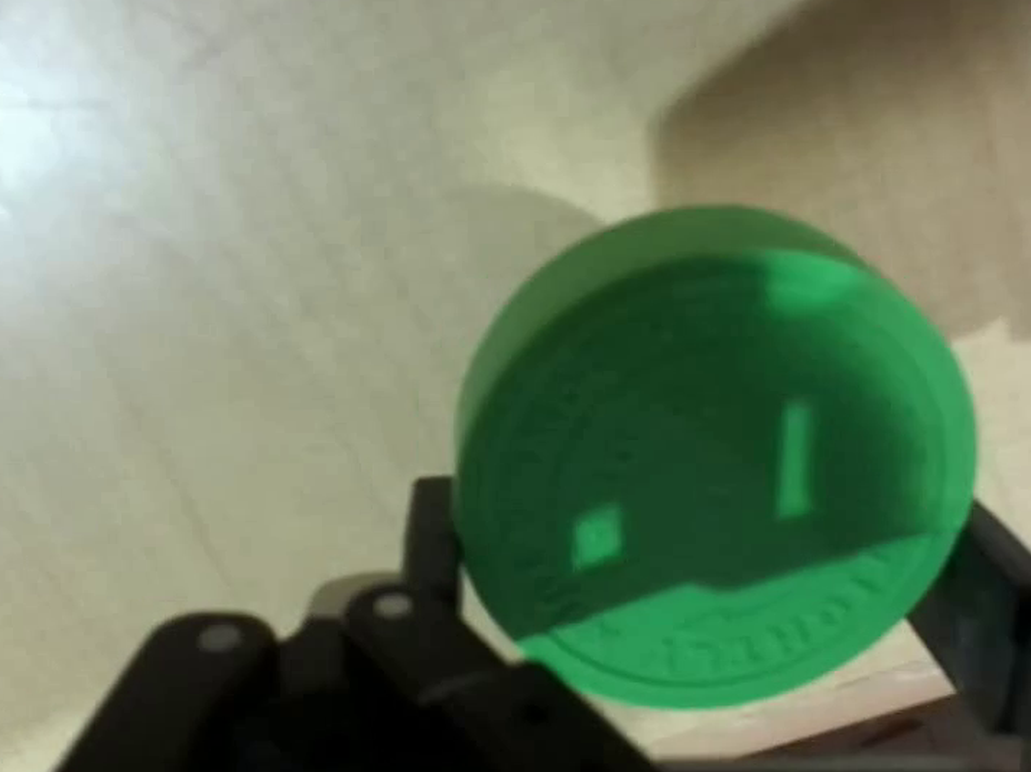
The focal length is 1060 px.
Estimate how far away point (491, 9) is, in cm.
19.0
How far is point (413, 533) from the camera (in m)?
0.140
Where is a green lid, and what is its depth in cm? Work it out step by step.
Position in the image: (719, 601)
Edge pixels: (457, 458), (975, 458)
Size in pixels = 975 - 457 = 518 px
Physical size ≈ 6.7 cm
Depth = focal length × physical size / size in pixels = 1060 × 6.7 / 518 = 13.7 cm
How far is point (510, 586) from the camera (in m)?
0.144
